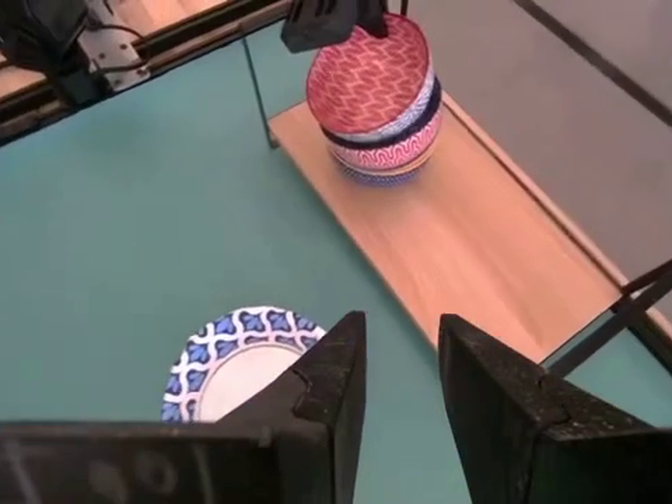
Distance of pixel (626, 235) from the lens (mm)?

Depth: 1395 millimetres.

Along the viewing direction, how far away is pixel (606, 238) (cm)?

Maybe 139.2 centimetres.

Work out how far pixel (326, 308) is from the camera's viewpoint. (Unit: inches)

Somewhere near 20.0 inches.

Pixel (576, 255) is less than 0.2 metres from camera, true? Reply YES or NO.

NO

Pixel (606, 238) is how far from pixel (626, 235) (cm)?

It comes to 6.8 centimetres.

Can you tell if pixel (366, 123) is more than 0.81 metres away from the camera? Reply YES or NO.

NO

